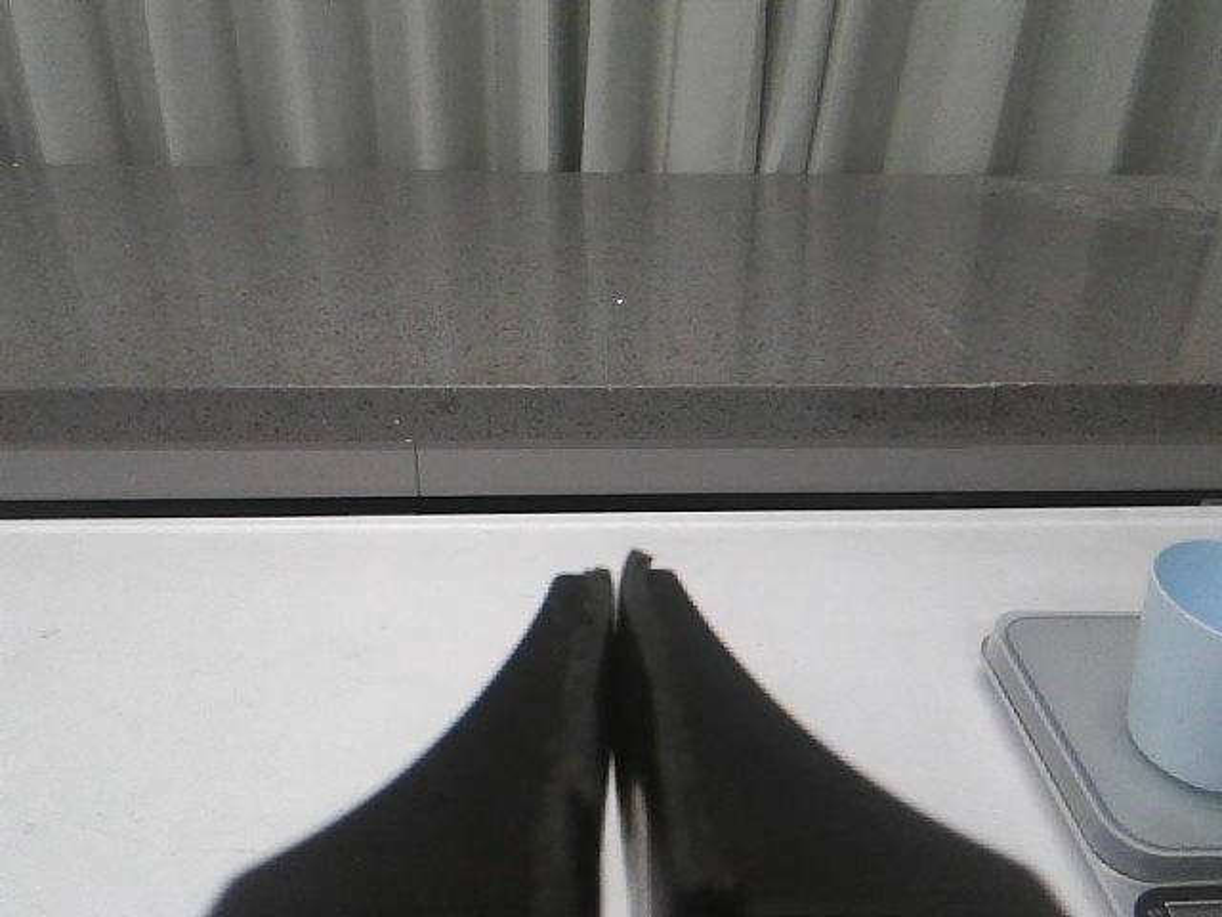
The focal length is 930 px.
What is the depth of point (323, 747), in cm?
44.4
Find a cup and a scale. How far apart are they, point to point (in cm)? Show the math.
Cup: at (1177, 667), depth ≈ 37.1 cm
Scale: at (1148, 830), depth ≈ 36.6 cm
Offset in the image plane ≈ 6.3 cm
Depth offset = 37.1 - 36.6 = 0.5 cm
Distance = √(offset in the image plane² + depth offset²) = √(6.3² + 0.5²) = 6.3 cm
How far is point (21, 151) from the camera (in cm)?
113.6
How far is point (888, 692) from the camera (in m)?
0.484
